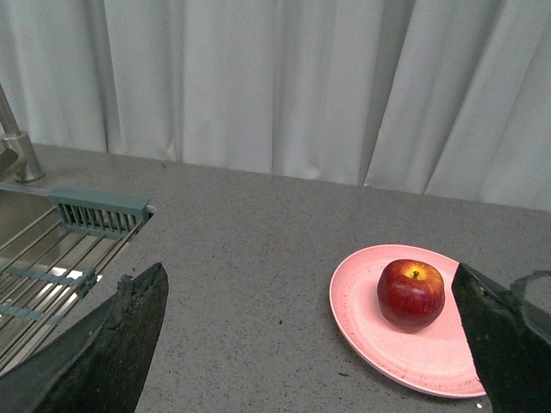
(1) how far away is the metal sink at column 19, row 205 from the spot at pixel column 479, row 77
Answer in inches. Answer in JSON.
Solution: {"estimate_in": 34.9}
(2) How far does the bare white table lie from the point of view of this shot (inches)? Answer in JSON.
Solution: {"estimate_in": null}
